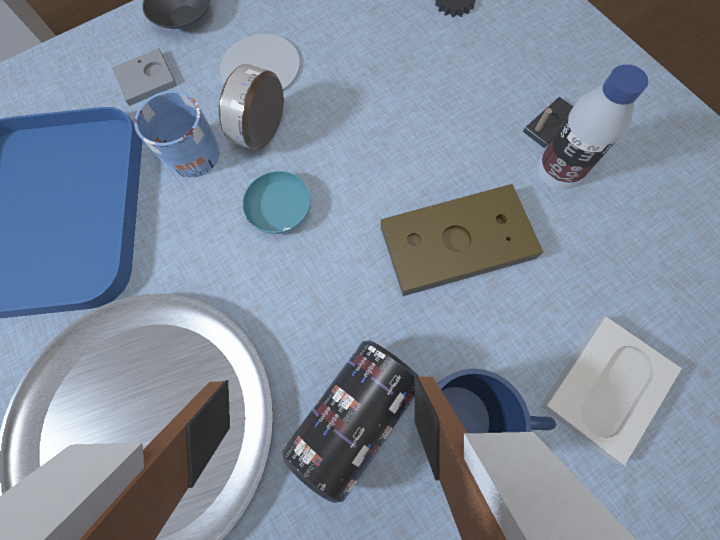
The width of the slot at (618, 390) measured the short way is 3.8 cm.
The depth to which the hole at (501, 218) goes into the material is 1.0 cm.
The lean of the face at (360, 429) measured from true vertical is 70 degrees.
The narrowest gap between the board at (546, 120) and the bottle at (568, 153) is 0.7 cm.
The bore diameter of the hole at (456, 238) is 3.0 cm.
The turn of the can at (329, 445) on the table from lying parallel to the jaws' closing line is 52 degrees.
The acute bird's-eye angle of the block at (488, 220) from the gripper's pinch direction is 14 degrees.
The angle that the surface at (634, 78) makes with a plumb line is 90 degrees.
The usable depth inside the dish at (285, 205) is 1.3 cm.
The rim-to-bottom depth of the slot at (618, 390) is 0.8 cm.
